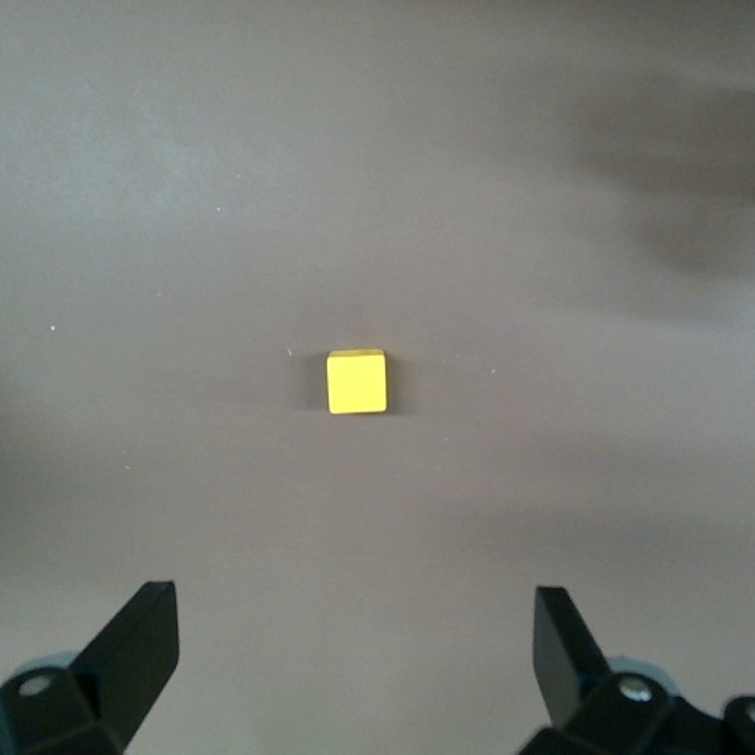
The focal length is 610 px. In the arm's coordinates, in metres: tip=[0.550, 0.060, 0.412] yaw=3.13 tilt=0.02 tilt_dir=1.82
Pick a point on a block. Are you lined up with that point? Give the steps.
Block: at (359, 383)
Where the gripper would land: (383, 393)
Gap right in the picture ≈ -0.021 m
Gap up in the picture ≈ 0.009 m
Picture right, in the arm's axes = (cos(yaw), sin(yaw)) = (cos(3.13), sin(3.13)) = (-1.000, 0.012)
Picture up, in the arm's axes = (-sin(yaw), cos(yaw)) = (-0.012, -1.000)
Move = gap right * picture right + gap up * picture up = -0.021 * (-1.000, 0.012) + 0.009 * (-0.012, -1.000) = (0.021, -0.009) m
New position = tip + move = (0.550, 0.060) + (0.021, -0.009) = (0.571, 0.051) m
Length of the move = sqrt(0.021^2 + (-0.009)^2) = 0.023 m
Lined up (within 0.02 m)? 0.023 >= 0.02, so no
